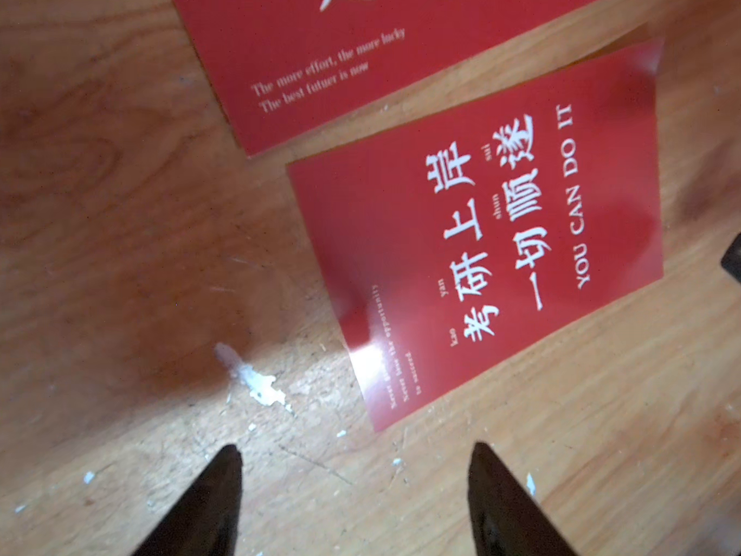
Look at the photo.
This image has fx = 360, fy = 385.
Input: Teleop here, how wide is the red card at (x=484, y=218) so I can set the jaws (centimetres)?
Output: 9.5
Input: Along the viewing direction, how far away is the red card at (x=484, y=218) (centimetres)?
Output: 13.1
